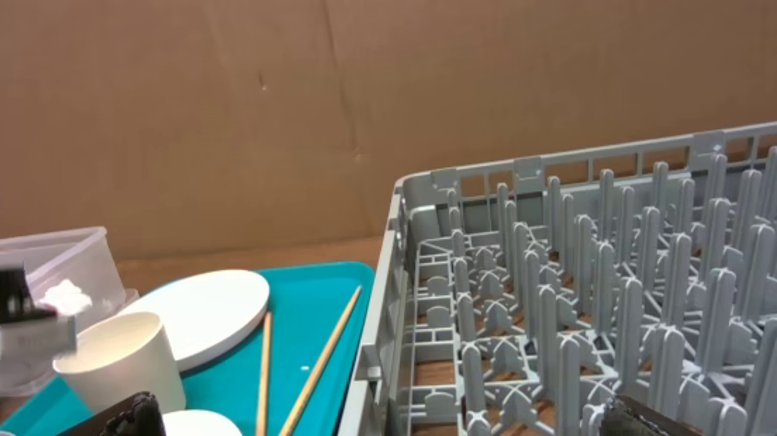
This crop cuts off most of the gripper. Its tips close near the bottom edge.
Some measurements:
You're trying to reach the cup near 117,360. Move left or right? Left
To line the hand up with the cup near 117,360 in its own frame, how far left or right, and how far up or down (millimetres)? Left 181 millimetres / down 127 millimetres
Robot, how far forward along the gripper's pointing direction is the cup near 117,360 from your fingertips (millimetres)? 179 millimetres
